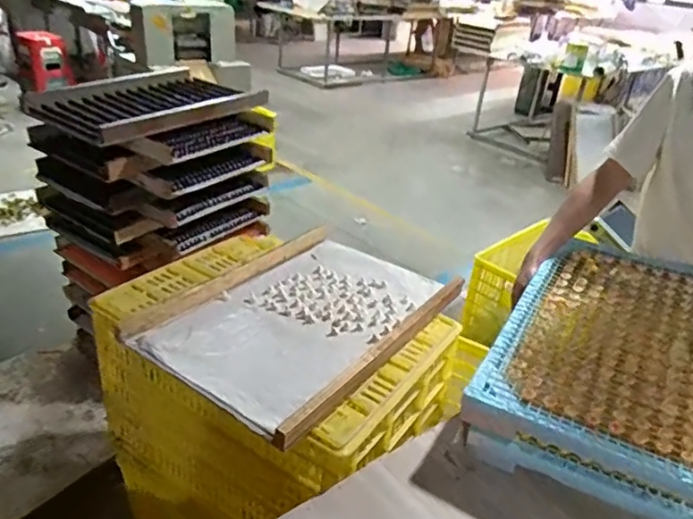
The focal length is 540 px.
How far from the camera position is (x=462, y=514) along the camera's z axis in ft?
2.52

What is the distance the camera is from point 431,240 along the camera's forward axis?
265.1cm

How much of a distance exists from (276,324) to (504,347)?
42.0cm

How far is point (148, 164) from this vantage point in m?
1.35

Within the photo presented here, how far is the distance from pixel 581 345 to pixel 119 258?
1.10m

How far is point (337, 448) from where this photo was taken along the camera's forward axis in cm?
79.5

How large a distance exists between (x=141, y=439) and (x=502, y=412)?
2.511ft

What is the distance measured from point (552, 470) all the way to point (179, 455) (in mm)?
719

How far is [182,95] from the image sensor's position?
170.7 cm

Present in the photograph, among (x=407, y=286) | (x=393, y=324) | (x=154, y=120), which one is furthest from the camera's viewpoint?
(x=154, y=120)

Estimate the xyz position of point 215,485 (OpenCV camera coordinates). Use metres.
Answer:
(-0.261, 0.450, 1.053)

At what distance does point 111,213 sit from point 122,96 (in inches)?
17.53

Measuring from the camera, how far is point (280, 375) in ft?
2.97

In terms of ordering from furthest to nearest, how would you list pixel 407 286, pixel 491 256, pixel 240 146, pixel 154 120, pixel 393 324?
pixel 491 256 > pixel 240 146 > pixel 154 120 > pixel 407 286 > pixel 393 324

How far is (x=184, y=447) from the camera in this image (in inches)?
42.29

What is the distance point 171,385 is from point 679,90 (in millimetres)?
1118

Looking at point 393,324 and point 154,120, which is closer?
point 393,324

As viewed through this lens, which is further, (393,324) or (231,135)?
(231,135)

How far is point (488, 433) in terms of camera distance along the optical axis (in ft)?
2.76

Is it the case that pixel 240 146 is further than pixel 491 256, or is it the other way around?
pixel 491 256

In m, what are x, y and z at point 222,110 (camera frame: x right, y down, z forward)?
(-0.338, -0.404, 1.495)

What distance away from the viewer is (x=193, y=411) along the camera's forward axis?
1.01 metres

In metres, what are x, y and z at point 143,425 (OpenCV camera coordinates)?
(-0.429, 0.352, 1.127)
